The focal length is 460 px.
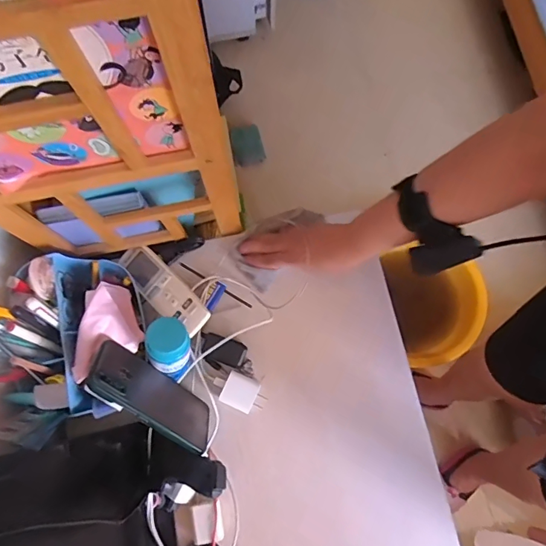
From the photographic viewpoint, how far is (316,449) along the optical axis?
22.67 inches

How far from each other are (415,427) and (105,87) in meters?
0.515

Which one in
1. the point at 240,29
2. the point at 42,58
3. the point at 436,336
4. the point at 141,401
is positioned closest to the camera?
the point at 42,58

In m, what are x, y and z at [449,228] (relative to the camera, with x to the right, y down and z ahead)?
(0.177, -0.045, 0.457)

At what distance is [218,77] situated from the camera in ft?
4.441

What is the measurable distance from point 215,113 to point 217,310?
0.311 meters

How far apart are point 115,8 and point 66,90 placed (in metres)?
0.087

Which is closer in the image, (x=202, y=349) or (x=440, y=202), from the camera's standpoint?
(x=440, y=202)

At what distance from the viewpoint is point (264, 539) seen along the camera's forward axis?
1.818ft

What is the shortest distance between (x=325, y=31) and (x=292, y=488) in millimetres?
1706

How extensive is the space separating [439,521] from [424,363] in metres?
0.672

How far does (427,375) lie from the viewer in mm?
1205

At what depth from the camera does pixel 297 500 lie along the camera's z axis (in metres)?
0.564

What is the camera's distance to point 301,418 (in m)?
0.585

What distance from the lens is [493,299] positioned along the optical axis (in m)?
1.217

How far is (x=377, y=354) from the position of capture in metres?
0.605

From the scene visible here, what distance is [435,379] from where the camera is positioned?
3.898 ft

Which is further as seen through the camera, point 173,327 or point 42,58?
point 173,327

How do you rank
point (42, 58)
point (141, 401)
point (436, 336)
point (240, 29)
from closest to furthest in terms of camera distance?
1. point (42, 58)
2. point (141, 401)
3. point (436, 336)
4. point (240, 29)

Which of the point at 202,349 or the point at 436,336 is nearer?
the point at 202,349

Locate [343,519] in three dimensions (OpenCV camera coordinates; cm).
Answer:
(8.7, 30.4, 56.2)

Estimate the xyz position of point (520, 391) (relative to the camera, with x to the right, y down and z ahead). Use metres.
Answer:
(0.383, 0.184, 0.706)

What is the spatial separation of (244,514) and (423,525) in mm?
219
